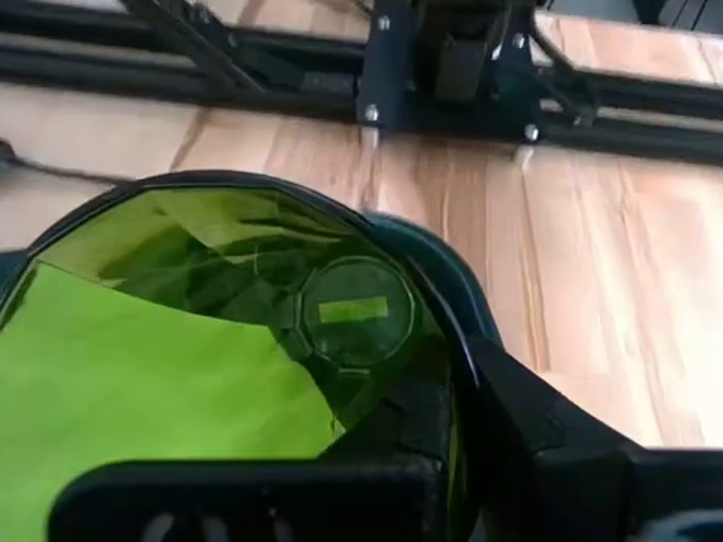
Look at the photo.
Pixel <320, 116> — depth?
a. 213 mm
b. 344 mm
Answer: b. 344 mm
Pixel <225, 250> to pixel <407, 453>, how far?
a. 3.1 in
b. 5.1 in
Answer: a. 3.1 in
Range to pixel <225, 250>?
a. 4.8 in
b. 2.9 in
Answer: a. 4.8 in
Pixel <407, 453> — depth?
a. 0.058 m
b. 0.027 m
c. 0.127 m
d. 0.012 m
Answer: a. 0.058 m
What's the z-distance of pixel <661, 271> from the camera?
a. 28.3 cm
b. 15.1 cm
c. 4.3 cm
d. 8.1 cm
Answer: a. 28.3 cm
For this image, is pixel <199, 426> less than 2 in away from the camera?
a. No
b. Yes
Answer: a. No
